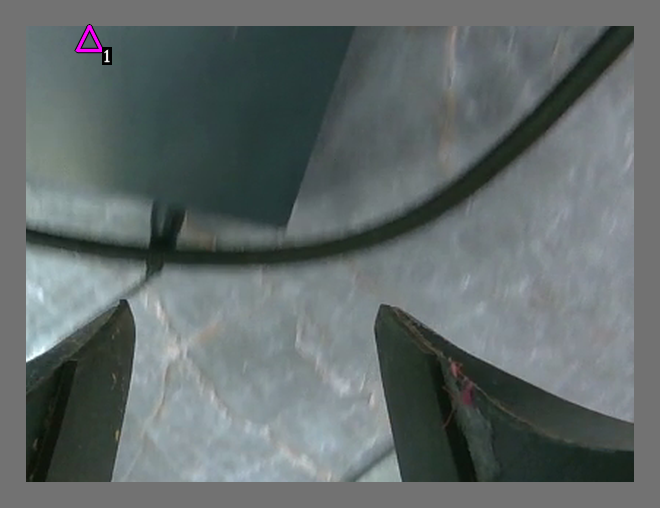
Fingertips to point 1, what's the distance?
0.079 metres.
